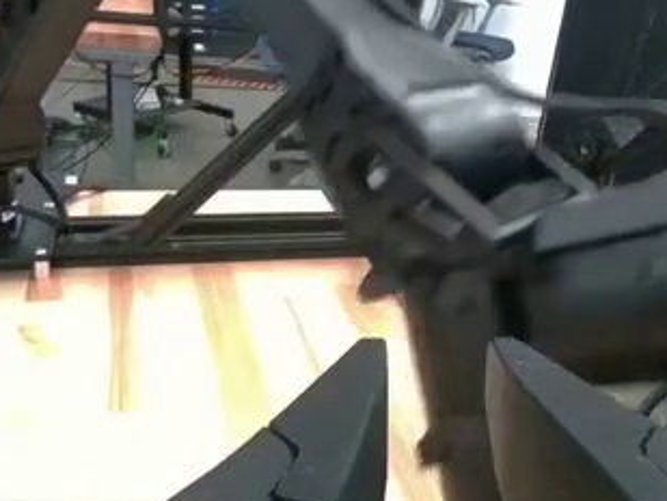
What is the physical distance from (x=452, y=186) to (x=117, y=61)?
181.5 cm

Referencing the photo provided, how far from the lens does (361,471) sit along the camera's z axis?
71 millimetres

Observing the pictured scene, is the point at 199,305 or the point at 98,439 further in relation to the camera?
the point at 199,305

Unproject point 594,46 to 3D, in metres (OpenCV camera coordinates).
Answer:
(1.008, -0.787, 2.631)

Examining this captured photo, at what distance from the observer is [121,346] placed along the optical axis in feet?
1.78

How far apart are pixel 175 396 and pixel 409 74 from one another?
1.082 feet

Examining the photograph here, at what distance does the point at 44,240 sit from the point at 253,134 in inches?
8.17

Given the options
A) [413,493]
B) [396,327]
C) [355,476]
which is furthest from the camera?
[396,327]

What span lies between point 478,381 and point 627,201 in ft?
0.25

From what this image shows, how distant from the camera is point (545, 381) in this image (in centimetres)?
8.7

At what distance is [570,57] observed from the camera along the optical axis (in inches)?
108.27

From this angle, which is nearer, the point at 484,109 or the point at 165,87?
the point at 484,109

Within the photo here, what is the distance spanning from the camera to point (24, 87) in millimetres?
519

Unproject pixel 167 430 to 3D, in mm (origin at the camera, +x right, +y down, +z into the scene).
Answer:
(-107, 117, 460)

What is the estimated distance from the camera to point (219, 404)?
1.605 ft

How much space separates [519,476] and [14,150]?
588 millimetres

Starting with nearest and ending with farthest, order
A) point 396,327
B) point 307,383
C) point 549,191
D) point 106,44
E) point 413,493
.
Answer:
point 549,191, point 413,493, point 307,383, point 396,327, point 106,44

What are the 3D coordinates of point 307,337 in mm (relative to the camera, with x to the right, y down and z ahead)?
(-20, 72, 576)

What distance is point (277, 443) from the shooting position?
0.233ft

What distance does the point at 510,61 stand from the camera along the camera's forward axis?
12.374ft

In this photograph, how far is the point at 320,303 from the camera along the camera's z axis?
62.6cm

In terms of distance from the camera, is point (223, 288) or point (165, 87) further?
point (165, 87)

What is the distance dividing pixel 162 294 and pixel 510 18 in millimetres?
3546
